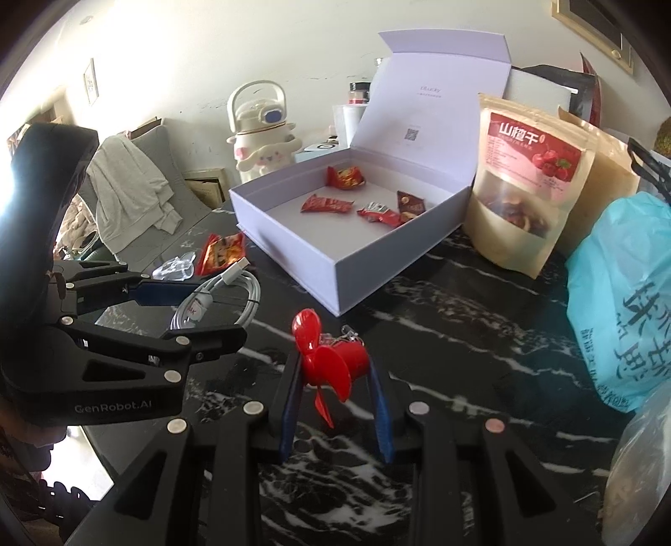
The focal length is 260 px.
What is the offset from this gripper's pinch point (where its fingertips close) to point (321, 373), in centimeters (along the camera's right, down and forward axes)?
(-0.6, -0.3, -2.9)

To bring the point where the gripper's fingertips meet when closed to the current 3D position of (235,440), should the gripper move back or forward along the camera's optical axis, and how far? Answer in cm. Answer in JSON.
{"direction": "back", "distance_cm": 6.9}

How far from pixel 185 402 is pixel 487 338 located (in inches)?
10.34

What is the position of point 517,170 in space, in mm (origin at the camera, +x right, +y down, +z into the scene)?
(185, -121, 190)

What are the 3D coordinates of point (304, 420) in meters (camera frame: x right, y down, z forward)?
(-0.020, 0.091, 0.164)

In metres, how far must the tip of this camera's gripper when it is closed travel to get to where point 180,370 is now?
0.08

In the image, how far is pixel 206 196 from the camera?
96.4cm

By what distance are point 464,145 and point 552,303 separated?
22.4 centimetres

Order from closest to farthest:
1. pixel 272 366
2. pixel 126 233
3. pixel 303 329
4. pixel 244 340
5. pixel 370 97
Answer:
pixel 303 329 → pixel 244 340 → pixel 272 366 → pixel 370 97 → pixel 126 233

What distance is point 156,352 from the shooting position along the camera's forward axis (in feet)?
0.30

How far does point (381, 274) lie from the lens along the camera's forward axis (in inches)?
9.21

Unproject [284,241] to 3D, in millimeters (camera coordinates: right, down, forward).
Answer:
(-47, -47, 239)

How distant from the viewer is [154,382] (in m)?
0.07

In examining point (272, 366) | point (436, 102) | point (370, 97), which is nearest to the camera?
point (272, 366)

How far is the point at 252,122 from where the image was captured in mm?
303

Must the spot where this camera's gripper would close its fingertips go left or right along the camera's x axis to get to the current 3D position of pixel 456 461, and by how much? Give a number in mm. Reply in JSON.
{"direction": "right", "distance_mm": 31}

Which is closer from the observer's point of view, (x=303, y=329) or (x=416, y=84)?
(x=303, y=329)

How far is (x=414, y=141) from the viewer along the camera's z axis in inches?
12.43

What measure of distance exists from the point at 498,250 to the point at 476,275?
0.04m

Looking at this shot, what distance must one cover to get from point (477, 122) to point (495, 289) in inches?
8.76

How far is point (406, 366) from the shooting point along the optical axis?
18.8cm

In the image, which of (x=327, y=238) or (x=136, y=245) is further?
(x=136, y=245)

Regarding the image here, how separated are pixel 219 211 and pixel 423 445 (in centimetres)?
44.0

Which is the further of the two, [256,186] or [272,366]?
[256,186]

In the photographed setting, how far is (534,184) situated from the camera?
0.594ft

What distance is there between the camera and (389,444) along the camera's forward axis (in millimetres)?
68
